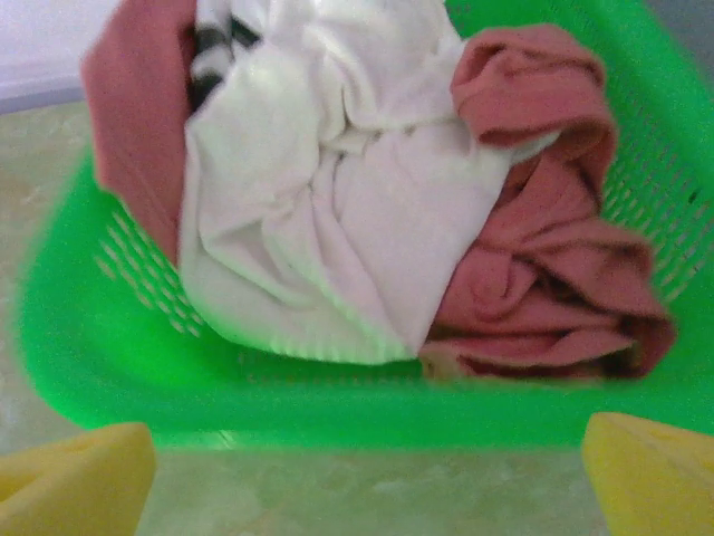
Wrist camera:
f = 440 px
- Please verify whether the lens is less than 40 cm from the white t-shirt near x=335, y=223. Reply YES or NO.
- YES
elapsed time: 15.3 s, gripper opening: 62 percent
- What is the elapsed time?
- The elapsed time is 15.3 s.
- Could you estimate how far the dusty-pink t-shirts near x=536, y=257 is from the camera? Measure in cm. Reply in plain English.
- That's 19.4 cm.
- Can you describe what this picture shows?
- A green plastic basket holding crumpled white and dusty-pink cloth items sits on a pale mottled surface, with two yellow gripper fingers at the bottom corners.
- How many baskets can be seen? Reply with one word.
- One
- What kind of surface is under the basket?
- It is a pale, mottled surface that looks like stone or tile.
- What is the depth value of pixel x=322, y=117? Measure in cm. Reply in plain English.
- Estimated at 23.1 cm.
